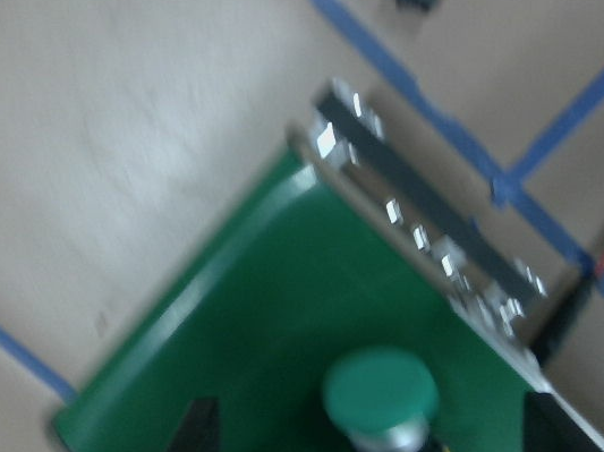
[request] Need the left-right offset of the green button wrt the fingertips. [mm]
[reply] 9 right
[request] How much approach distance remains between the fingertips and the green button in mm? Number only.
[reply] 46
